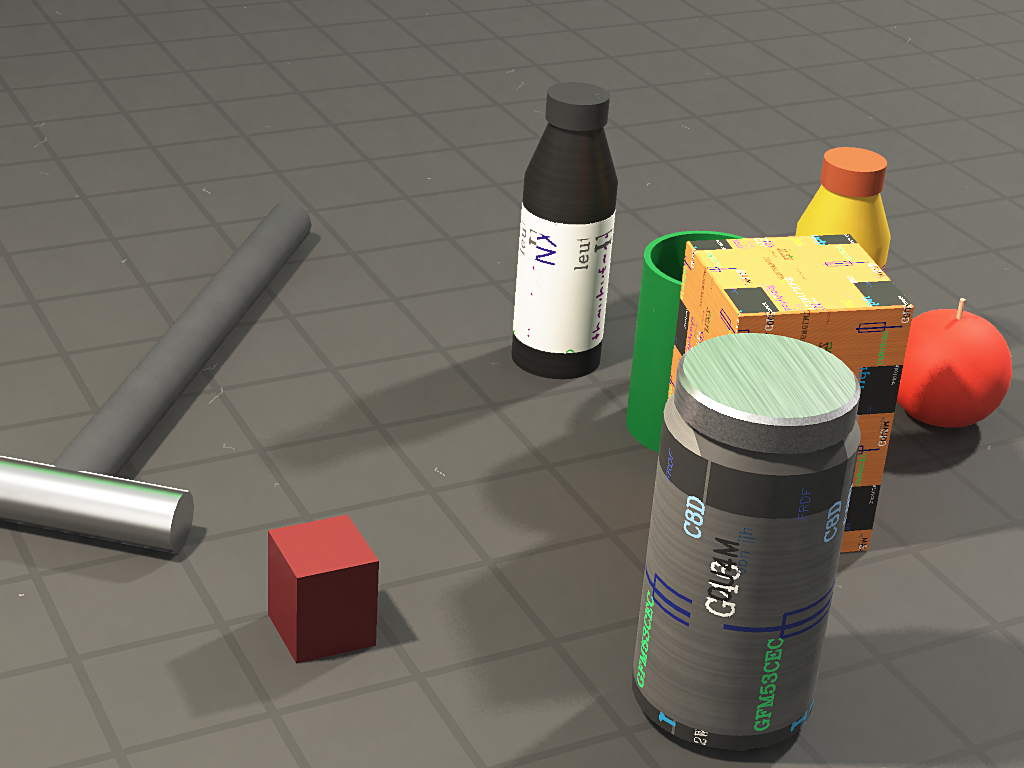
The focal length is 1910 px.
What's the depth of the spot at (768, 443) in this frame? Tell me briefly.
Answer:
Somewhere near 65 cm.
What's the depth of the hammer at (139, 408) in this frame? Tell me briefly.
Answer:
Somewhere near 86 cm.
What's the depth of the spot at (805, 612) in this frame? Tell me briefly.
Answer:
Somewhere near 69 cm.
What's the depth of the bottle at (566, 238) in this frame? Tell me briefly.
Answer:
Somewhere near 92 cm.
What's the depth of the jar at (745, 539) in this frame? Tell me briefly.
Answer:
Somewhere near 66 cm.
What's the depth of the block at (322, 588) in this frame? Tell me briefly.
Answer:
Somewhere near 74 cm.
